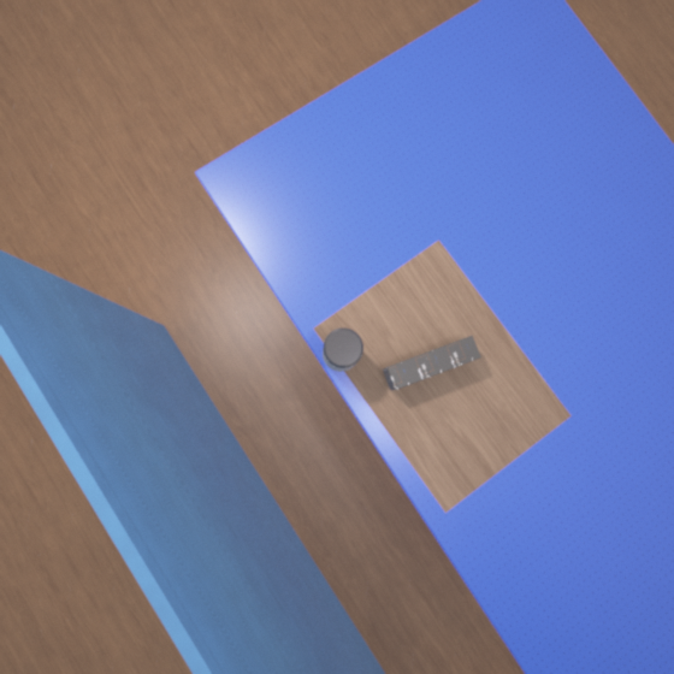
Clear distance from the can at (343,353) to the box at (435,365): 5 centimeters
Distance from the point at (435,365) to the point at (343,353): 17 centimeters
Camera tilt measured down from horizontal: 83 deg
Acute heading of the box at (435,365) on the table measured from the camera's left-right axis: 20 deg
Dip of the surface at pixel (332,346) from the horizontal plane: 1 deg
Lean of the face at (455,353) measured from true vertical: 90 deg
